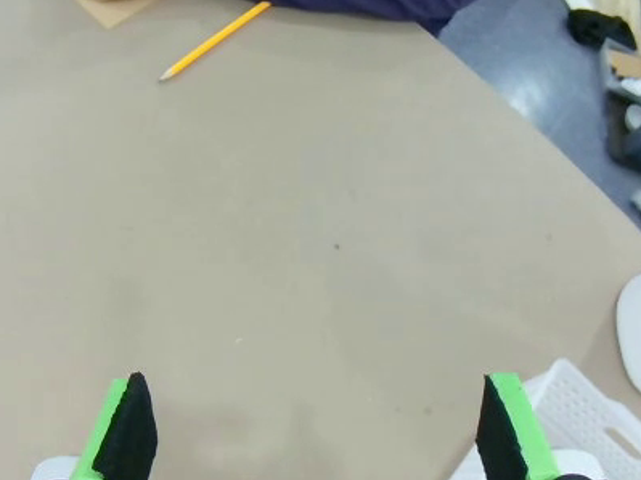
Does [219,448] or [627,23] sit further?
[627,23]

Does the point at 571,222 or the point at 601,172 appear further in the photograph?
the point at 601,172

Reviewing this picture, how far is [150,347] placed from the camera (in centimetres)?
42.2

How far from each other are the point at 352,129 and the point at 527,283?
21.2 cm

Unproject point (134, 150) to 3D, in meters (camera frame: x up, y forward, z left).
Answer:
(0.075, 0.471, 0.157)

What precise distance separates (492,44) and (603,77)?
0.454 m

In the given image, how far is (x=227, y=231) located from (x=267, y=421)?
15.3cm

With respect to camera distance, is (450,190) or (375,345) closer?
(375,345)

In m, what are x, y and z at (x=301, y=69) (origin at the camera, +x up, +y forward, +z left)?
(0.160, 0.533, 0.018)

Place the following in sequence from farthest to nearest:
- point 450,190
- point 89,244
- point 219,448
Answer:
point 450,190 > point 89,244 > point 219,448

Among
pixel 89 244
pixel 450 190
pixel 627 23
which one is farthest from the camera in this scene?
pixel 627 23

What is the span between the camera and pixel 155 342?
0.424 meters

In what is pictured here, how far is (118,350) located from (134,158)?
0.527 feet

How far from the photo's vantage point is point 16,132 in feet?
1.486

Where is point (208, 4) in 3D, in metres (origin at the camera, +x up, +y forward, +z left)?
(0.232, 0.537, 0.111)

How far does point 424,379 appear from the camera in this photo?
45.8 cm

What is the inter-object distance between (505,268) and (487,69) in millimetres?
1422

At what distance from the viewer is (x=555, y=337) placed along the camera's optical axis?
49.5 centimetres

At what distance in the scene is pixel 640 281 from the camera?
0.499m

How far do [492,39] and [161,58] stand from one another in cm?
157.3

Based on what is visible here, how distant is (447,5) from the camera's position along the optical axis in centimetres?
54.6

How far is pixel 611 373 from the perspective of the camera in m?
0.495

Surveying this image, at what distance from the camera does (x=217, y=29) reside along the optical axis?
529mm
